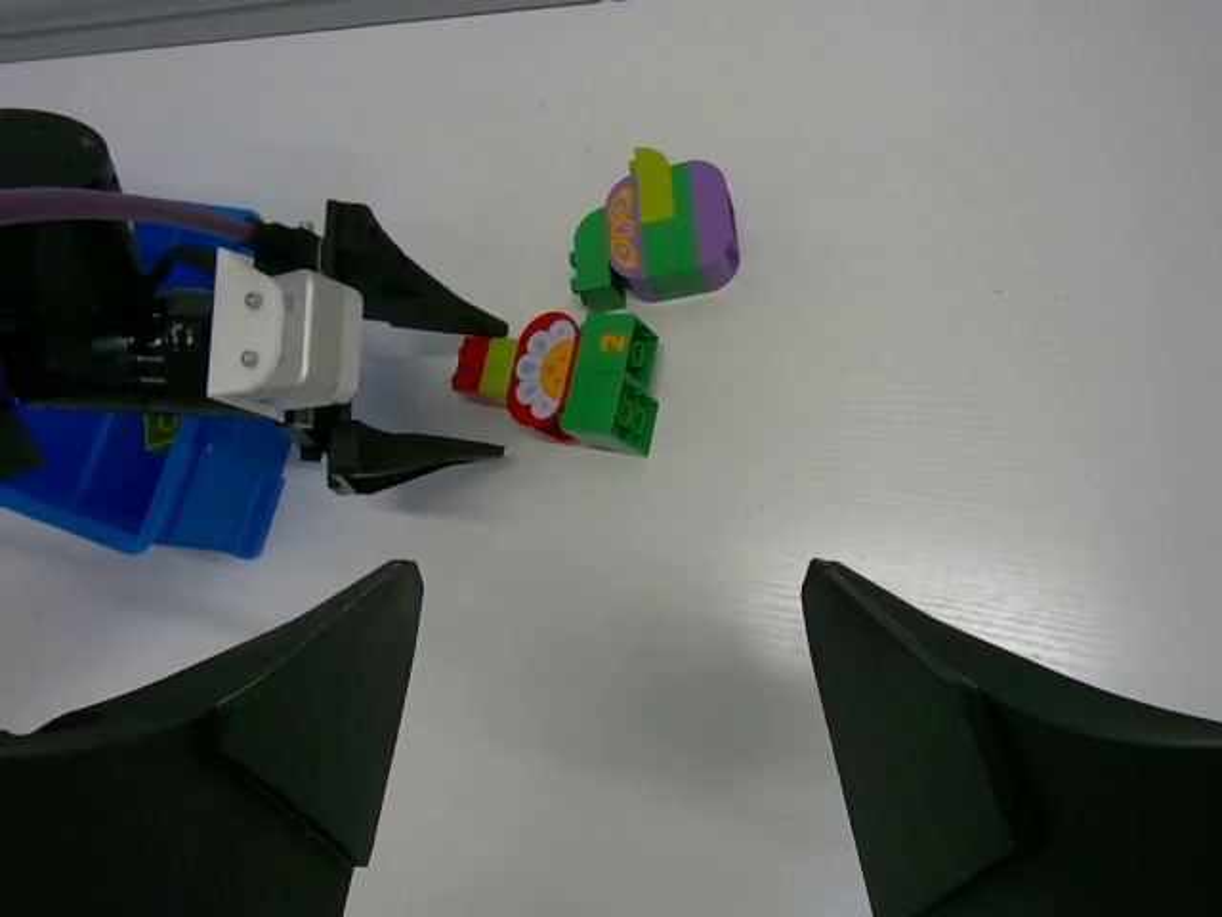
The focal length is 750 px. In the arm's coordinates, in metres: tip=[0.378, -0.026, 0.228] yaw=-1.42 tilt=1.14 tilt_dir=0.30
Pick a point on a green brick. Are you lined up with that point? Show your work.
Green brick: pixel (608, 415)
Where the gripper would land, going straight down: (761, 630)
Offset right in the image ≈ -0.063 m
Offset up in the image ≈ 0.102 m
Image right, in the arm's axes = (cos(yaw), sin(yaw)) = (cos(-1.42), sin(-1.42)) = (0.150, -0.989)
Image up, in the arm's axes = (-sin(yaw), cos(yaw)) = (0.989, 0.150)
Move = offset right · image right + offset up · image up = -0.063 · (0.150, -0.989) + 0.102 · (0.989, 0.150) = (0.091, 0.078) m
New position = tip + move = (0.378, -0.026) + (0.091, 0.078) = (0.469, 0.052) m
Length of the move = √(0.091² + 0.078²) = 0.120 m
Lined up (within 0.02 m)? 0.120 ≥ 0.02, so no
